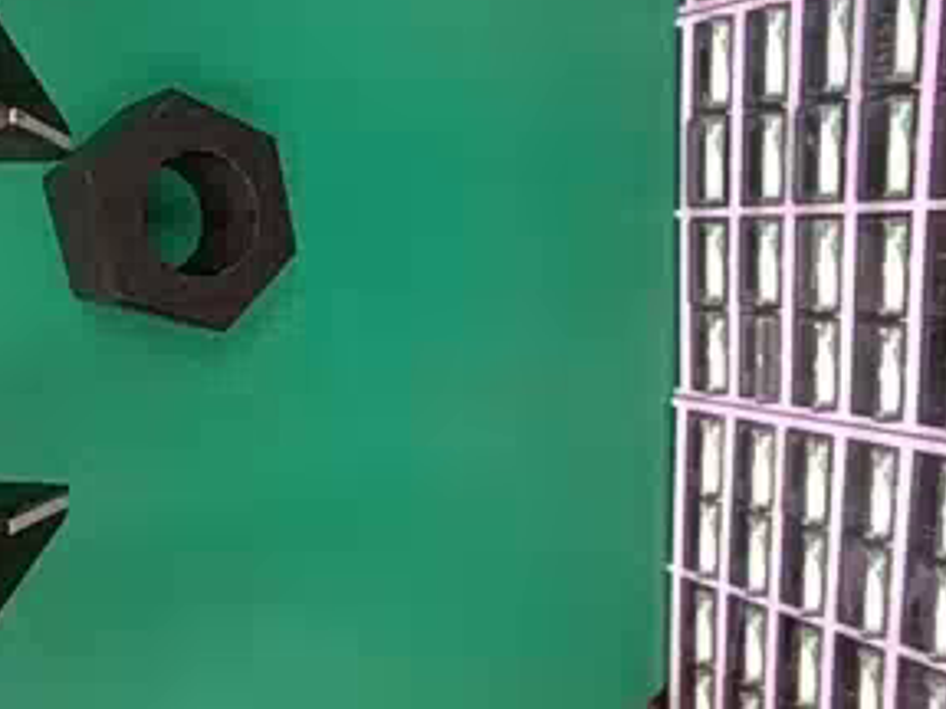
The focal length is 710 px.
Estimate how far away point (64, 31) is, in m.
0.297
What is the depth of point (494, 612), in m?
0.502
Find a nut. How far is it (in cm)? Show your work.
Pixel: (257, 228)
Endpoints: (58, 236), (283, 191)
Span in the image = √((283 − 58)² + (236 − 191)²) = 229 px
True span ≈ 9.2 cm
Distance from the camera = focal length × true span / span in the image = 710 × 9.2 / 229 = 28.5 cm
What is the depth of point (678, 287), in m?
0.628
